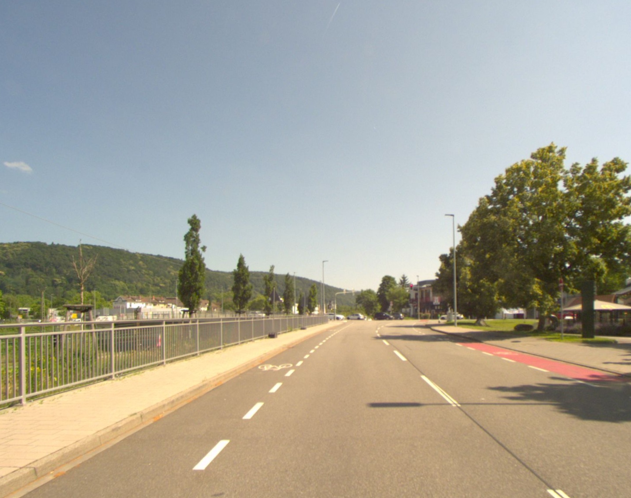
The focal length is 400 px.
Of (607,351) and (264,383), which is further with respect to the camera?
(607,351)

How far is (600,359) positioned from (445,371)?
18.8 feet

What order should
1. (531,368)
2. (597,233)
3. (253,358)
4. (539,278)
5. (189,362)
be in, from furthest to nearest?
(539,278) → (597,233) → (253,358) → (189,362) → (531,368)

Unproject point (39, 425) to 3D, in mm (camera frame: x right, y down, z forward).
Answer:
(-4022, 2567, 5596)

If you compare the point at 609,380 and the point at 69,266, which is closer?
the point at 609,380

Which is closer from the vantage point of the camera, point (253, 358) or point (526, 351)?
point (253, 358)

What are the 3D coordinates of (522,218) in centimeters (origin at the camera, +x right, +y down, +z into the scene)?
(1126, -159, 2164)

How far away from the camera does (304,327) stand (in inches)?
1383

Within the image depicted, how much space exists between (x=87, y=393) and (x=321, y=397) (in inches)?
186

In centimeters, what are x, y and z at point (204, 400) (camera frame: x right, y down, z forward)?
(-226, 307, 773)

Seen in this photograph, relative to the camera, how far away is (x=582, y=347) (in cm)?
1537

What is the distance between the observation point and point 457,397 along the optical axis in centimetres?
710

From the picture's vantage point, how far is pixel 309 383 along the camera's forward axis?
906cm

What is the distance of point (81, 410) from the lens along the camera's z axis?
6.42m

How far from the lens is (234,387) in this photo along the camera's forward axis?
8.90 m

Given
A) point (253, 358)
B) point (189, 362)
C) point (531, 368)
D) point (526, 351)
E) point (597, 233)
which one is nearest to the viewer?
point (531, 368)

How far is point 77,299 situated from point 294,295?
28448mm

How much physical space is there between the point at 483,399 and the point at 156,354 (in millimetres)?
8371

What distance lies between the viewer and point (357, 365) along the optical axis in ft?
38.7

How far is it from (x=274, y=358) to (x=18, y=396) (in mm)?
9053

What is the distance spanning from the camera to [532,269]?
21126 millimetres

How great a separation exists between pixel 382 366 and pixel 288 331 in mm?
19726

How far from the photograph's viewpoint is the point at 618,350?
14535 mm
